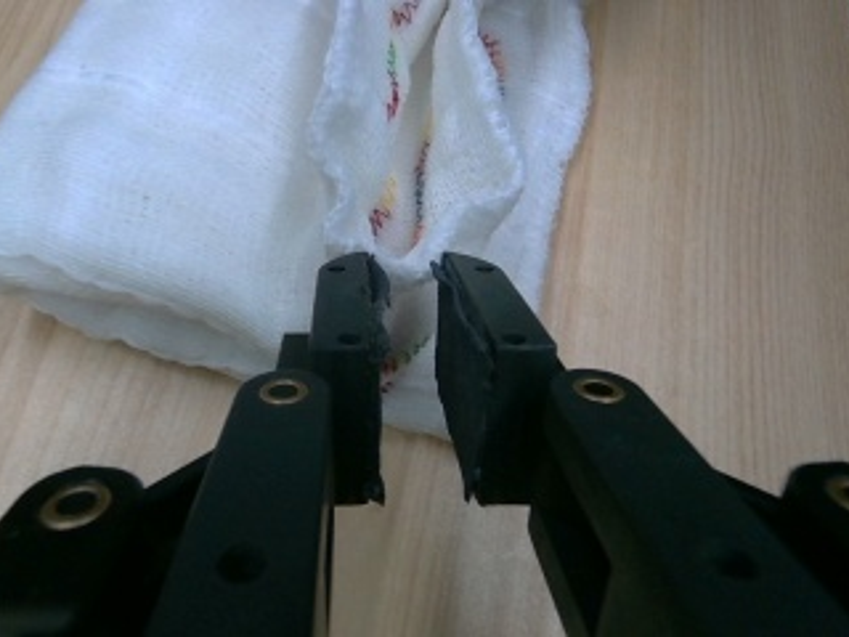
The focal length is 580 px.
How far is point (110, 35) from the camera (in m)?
0.138
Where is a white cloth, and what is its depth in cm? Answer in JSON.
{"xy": [163, 200], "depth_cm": 12.2}
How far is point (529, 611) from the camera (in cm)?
12.1
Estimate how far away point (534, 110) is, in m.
0.166
